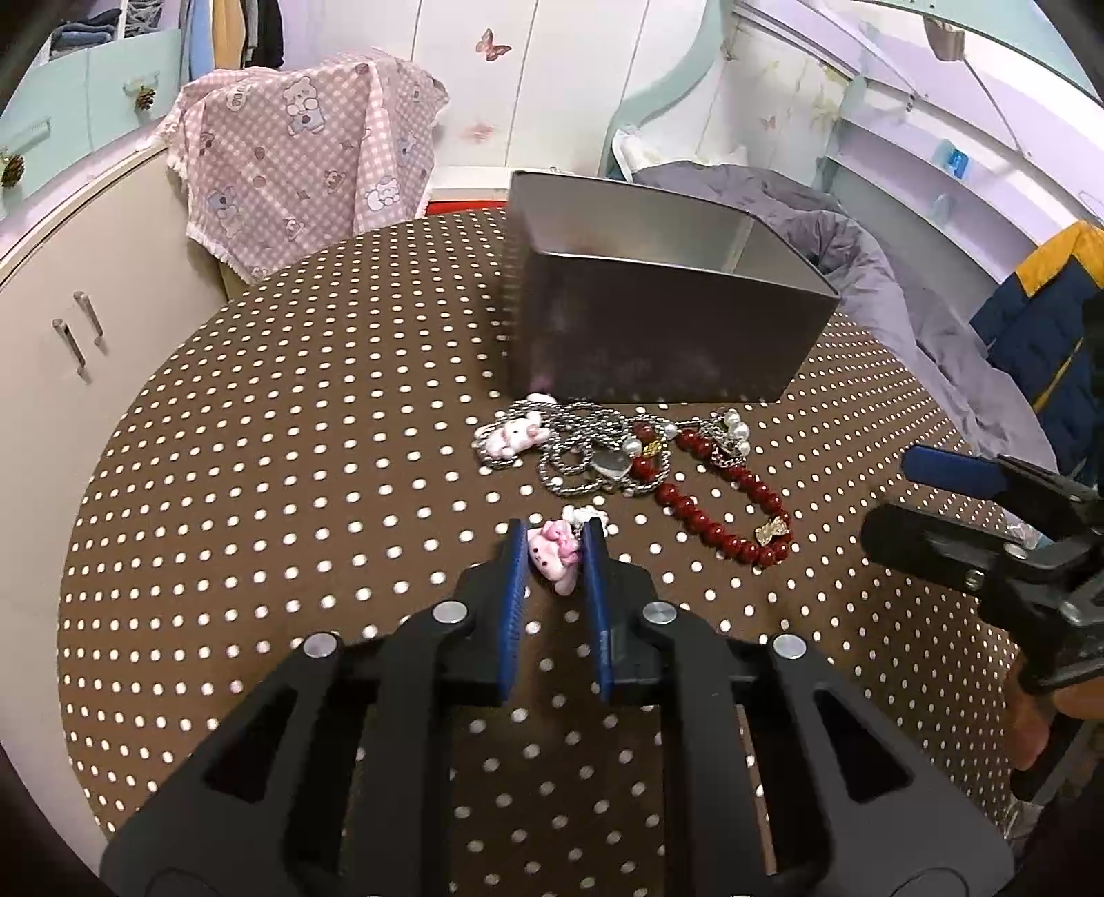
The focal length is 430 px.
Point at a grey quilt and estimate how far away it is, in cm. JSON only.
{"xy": [887, 297], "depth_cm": 66.5}
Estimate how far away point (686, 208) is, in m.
0.204
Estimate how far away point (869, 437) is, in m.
0.198
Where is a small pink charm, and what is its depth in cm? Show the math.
Location: (553, 546)
Edges: (543, 526), (574, 588)
Span in the image = √((574 − 543)² + (588 − 526)²) = 69 px
True span ≈ 2.1 cm
Distance = focal length × true span ÷ span in the image = 430 × 2.1 ÷ 69 = 13.1 cm
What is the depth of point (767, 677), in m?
0.060
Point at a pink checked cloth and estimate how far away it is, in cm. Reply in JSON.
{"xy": [289, 163], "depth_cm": 61.8}
